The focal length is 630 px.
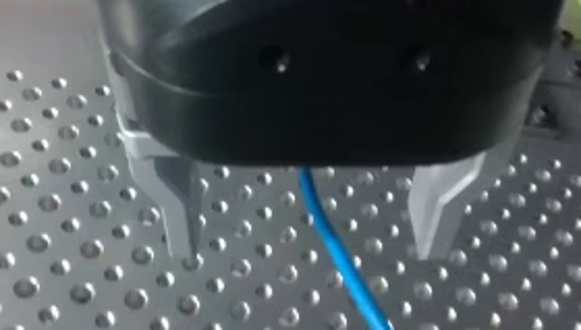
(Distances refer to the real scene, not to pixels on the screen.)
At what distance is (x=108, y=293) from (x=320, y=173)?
11.7 centimetres

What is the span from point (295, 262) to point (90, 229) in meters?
0.09

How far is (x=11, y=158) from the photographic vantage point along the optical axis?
26.6 centimetres

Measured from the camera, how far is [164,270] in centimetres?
24.7

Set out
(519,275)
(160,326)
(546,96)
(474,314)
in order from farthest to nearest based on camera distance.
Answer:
(546,96), (519,275), (474,314), (160,326)

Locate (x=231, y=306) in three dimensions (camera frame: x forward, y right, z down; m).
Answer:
(0.245, -0.023, 0.056)

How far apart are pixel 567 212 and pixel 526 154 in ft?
0.13

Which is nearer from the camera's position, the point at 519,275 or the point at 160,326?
the point at 160,326

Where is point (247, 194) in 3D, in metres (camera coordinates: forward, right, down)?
(0.285, -0.019, 0.013)

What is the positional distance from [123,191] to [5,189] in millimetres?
47

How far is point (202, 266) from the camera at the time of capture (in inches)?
9.94

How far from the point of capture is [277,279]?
0.26 metres

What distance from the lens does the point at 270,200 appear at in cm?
28.4

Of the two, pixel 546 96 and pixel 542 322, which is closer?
pixel 542 322

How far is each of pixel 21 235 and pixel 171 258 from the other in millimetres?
59

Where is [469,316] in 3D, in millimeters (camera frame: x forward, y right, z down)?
(268, 76, 65)

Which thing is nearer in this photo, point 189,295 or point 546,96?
point 189,295

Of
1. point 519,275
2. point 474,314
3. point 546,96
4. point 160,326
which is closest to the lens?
point 160,326

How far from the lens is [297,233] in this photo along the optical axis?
0.901ft

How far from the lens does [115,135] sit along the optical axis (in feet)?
0.94

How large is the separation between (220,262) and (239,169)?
5.3 cm

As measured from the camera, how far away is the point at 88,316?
226 mm

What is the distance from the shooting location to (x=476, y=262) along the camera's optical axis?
11.38 inches
